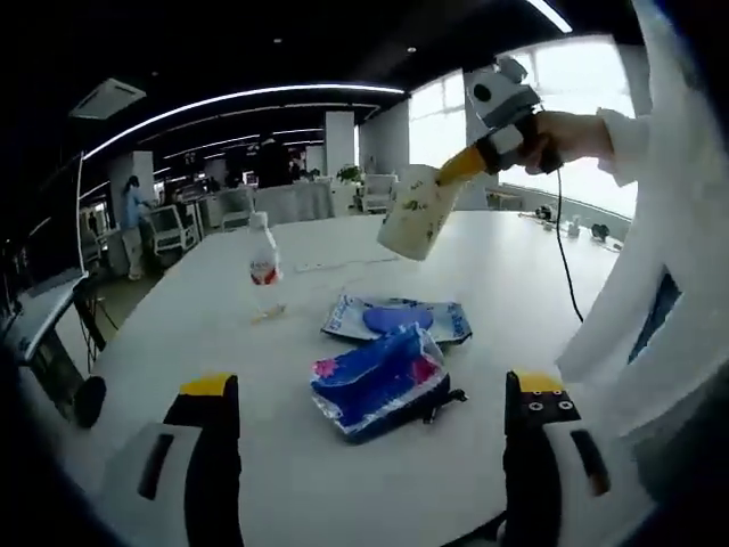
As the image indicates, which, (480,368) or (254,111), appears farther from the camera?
(254,111)

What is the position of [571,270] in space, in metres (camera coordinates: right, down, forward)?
(0.602, -0.002, 0.543)

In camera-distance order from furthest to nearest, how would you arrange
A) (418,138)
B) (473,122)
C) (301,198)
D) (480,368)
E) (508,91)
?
(418,138)
(473,122)
(301,198)
(480,368)
(508,91)

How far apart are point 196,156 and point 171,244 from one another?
1363 mm

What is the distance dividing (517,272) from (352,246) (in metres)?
0.483

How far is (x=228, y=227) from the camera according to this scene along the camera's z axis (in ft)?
8.131

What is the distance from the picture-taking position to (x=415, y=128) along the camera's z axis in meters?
3.948

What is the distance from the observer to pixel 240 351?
0.302 meters

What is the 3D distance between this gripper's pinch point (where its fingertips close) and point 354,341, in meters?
0.218

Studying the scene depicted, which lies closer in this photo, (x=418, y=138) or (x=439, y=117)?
(x=439, y=117)

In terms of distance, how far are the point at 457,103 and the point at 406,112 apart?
1.581m

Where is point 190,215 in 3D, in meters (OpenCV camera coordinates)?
(-2.374, -0.724, 2.437)

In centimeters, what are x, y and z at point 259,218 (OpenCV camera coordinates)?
(-17.2, -8.1, 33.2)

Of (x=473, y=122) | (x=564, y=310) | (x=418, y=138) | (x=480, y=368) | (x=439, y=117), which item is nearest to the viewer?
(x=480, y=368)

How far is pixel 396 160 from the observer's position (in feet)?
15.643

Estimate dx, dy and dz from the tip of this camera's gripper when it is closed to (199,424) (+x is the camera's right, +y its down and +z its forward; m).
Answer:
(-0.056, 0.002, -0.071)

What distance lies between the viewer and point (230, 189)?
7.921 feet

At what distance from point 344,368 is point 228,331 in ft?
0.745

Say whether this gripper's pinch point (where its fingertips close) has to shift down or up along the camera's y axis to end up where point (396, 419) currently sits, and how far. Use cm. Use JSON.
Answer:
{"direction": "down", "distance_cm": 9.9}

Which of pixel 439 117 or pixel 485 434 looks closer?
pixel 485 434

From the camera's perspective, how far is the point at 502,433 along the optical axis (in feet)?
0.586

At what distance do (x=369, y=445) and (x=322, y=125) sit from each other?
6.243m

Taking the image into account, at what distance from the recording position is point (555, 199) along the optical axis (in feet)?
5.937

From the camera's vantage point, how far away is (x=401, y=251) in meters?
0.218

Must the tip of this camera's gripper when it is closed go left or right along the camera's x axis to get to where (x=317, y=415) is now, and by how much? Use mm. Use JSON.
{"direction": "left", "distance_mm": 56}

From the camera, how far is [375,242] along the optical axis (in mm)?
767

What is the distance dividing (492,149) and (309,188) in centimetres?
125.1
